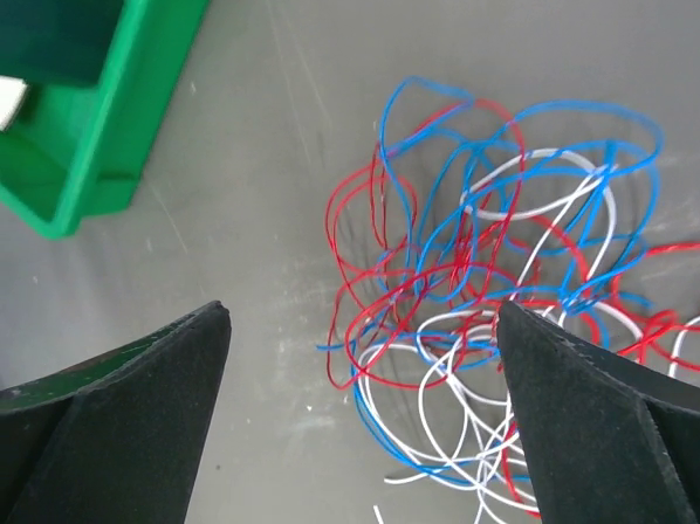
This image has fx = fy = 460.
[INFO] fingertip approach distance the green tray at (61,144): 22.0 cm.
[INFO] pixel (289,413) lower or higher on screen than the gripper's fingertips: Lower.
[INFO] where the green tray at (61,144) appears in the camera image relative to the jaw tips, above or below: Above.
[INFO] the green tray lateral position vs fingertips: Left: 24.9 cm.
